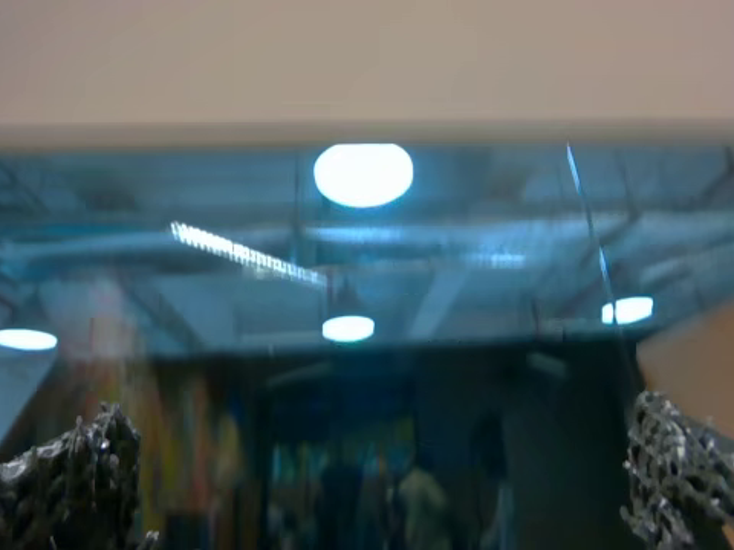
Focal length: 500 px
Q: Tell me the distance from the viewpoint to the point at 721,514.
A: 65 mm
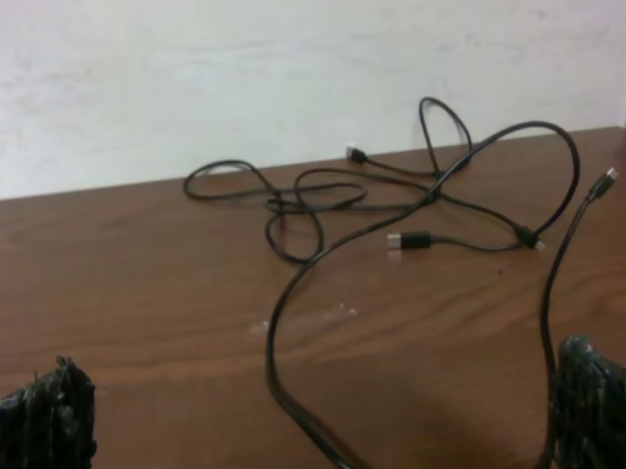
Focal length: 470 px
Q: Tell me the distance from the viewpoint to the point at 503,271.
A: 396 mm
